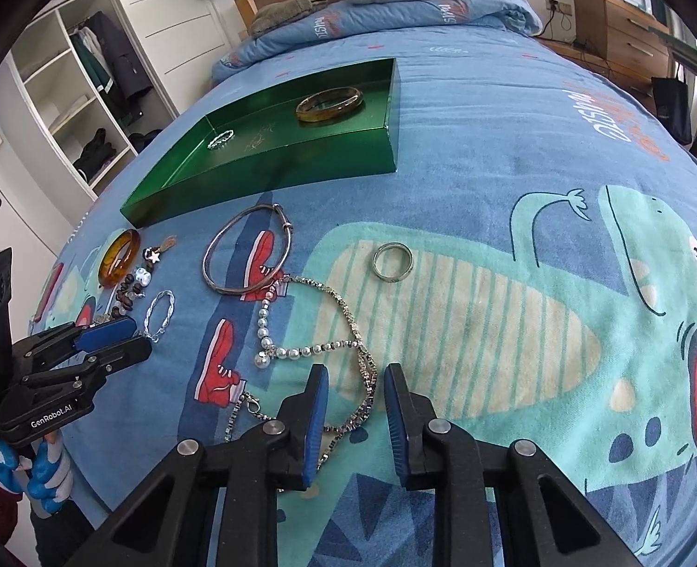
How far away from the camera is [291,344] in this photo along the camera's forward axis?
13.5 centimetres

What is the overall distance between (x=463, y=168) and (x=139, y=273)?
0.271 meters

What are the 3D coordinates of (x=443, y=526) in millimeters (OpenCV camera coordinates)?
(19, 49, 40)

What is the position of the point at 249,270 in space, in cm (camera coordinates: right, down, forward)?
(-6.1, -0.8, 16.8)

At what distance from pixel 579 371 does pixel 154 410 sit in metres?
0.227

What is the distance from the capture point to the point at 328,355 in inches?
4.99

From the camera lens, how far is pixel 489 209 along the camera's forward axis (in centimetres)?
14.2

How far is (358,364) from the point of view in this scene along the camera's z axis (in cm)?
12.0

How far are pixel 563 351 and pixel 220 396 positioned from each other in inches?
6.41

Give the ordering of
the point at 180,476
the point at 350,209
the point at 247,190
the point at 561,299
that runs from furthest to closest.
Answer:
the point at 247,190
the point at 350,209
the point at 561,299
the point at 180,476

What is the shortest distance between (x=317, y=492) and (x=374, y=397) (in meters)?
0.048

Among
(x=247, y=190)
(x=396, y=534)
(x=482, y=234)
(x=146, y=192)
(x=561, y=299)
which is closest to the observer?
(x=396, y=534)

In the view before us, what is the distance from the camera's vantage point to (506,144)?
17.3 centimetres

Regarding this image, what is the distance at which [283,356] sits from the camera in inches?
5.17

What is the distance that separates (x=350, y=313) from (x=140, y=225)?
28.7cm

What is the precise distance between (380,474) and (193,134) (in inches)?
18.03

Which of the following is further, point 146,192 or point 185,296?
point 146,192

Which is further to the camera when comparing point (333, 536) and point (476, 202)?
point (476, 202)

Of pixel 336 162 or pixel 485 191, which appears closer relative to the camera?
pixel 485 191

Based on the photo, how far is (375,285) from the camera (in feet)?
0.454

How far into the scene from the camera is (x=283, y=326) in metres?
0.141

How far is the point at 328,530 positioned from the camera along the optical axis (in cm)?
8.3

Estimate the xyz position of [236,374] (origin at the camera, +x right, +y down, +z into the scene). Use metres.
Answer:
(-0.058, 0.046, 0.133)
